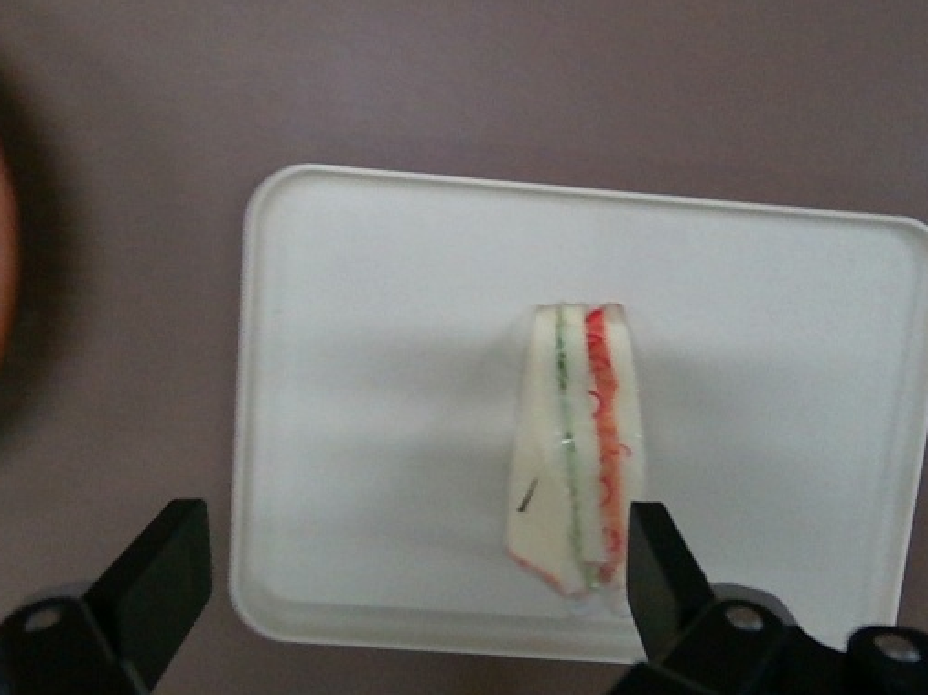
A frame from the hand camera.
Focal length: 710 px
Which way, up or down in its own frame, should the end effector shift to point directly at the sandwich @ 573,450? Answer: down
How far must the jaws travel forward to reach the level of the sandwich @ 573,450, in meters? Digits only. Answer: 0.169
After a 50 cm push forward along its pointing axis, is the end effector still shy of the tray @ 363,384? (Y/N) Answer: N
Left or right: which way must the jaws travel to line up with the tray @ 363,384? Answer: left
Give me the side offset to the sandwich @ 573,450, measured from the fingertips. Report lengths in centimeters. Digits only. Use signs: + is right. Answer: +5.9
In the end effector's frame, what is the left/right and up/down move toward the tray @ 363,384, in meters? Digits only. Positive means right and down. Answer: [-0.048, +0.039]
